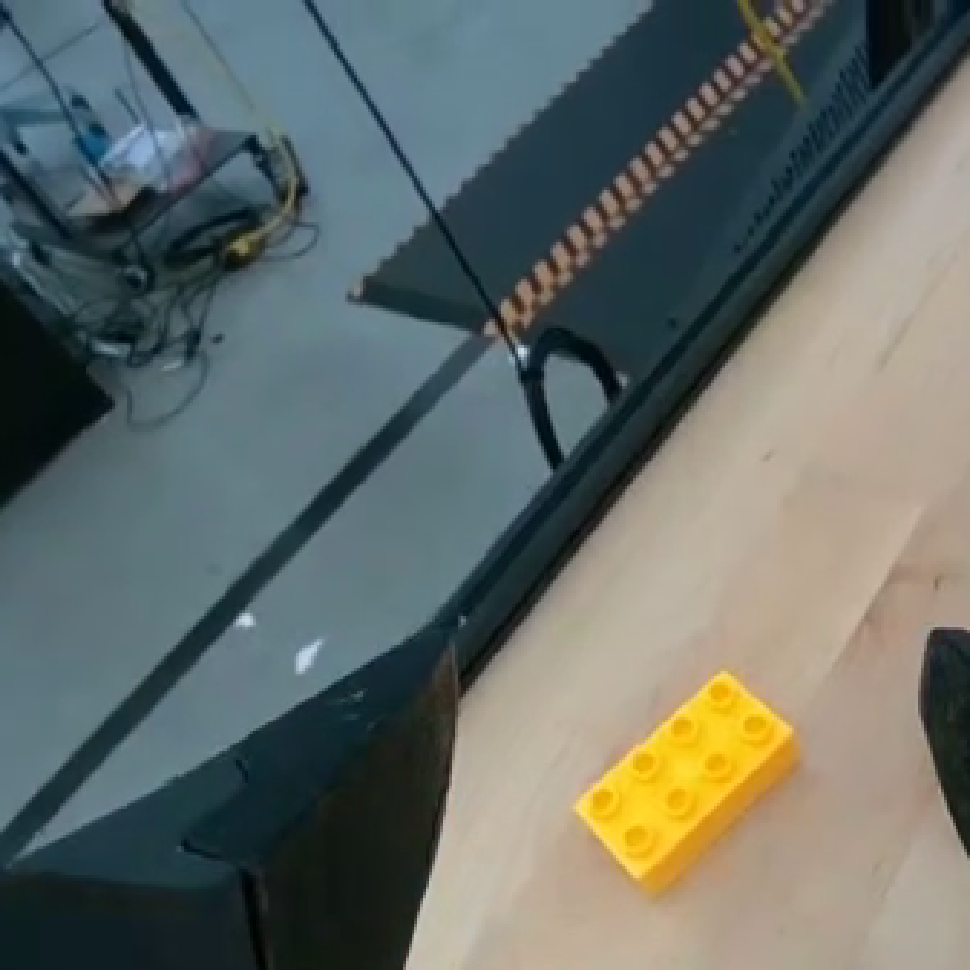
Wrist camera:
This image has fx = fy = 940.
From the wrist cam's viewpoint, getting the tool on the yellow-orange block seen at x=686, y=781 means going down.
